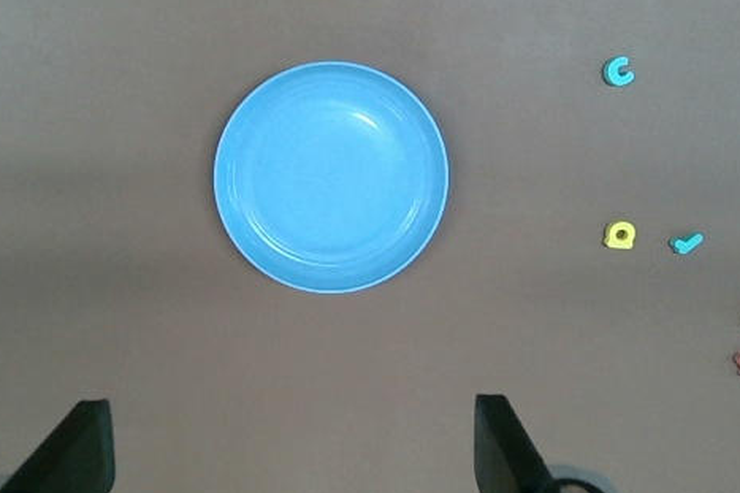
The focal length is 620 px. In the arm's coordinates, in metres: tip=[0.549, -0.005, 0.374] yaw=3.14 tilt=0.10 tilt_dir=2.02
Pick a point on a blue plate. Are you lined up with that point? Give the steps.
Blue plate: pixel (331, 179)
Going straight down, the gripper lands at: (305, 176)
Offset right in the image ≈ 0.023 m
Offset up in the image ≈ -0.004 m
Image right, in the arm's axes = (cos(yaw), sin(yaw)) = (cos(3.14), sin(3.14)) = (-1.000, 0.002)
Image up, in the arm's axes = (-sin(yaw), cos(yaw)) = (-0.002, -1.000)
Move = offset right · image right + offset up · image up = 0.023 · (-1.000, 0.002) + (-0.004) · (-0.002, -1.000) = (-0.023, 0.004) m
Target = tip + move = (0.549, -0.005) + (-0.023, 0.004) = (0.526, -0.001) m
Distance to move = √((-0.023)² + 0.004²) = 0.023 m
Lined up (within 0.02 m)? 0.023 ≥ 0.02, so no
